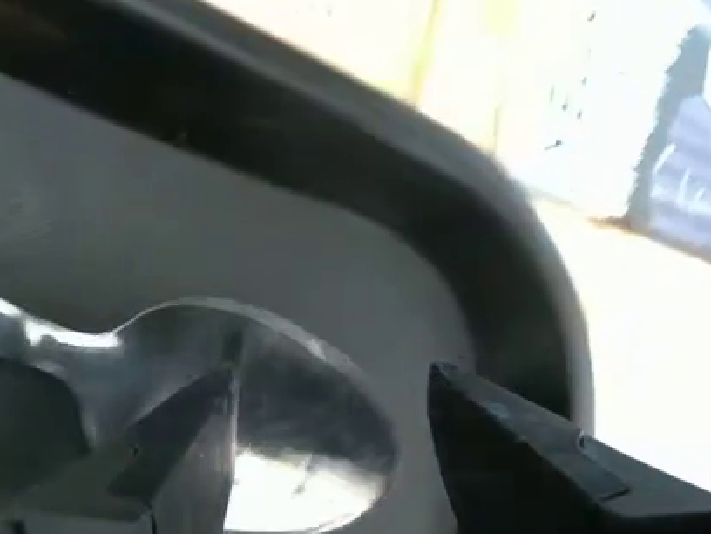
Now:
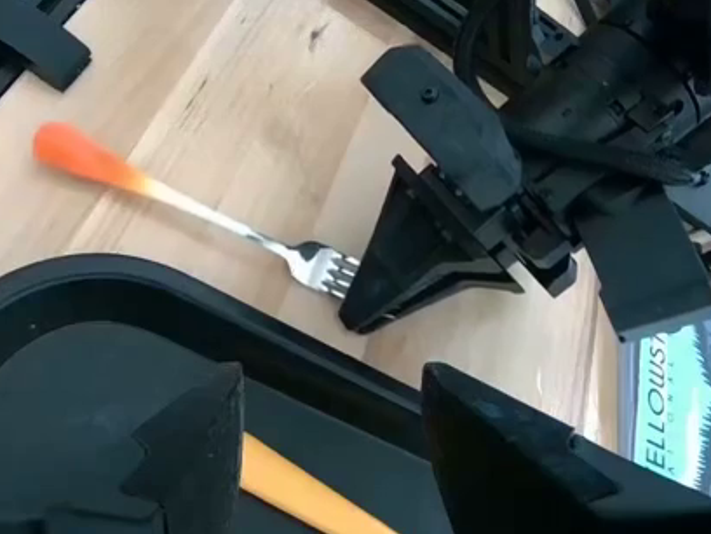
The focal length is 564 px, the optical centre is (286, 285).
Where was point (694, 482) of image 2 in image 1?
[632, 153]
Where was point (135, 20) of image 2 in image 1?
out of view
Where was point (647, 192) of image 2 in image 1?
moved
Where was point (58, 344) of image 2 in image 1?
out of view
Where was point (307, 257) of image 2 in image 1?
out of view
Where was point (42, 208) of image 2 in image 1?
out of view
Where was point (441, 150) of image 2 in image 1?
out of view
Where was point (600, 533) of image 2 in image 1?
on the gripper
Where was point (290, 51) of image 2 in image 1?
out of view
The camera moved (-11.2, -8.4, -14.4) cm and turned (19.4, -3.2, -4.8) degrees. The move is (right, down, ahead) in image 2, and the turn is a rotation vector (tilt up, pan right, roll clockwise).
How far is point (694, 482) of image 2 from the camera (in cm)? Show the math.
Same point in image 1: (632, 153)
Lens distortion: small
With the camera's turn undone = (632, 153) rotated by (-19.4, 3.2, 4.8) degrees = (674, 377)
Parallax in y = 377 - 482 = -105 px
Pixels from centre = 377 - 285 = 92 px
Depth = (focal length · move down - pixels from centre · move ahead) / parallax = (564 · (-8.4) - 92 · (-14.4)) / (-105) = (-4737.6 - (-1324.8)) / (-105) = -3412.8 / (-105) = 32.5 cm
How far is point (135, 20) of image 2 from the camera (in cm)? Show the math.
Same point in image 1: out of view, so can't triangulate
Depth by eye ≈ 28.1 cm
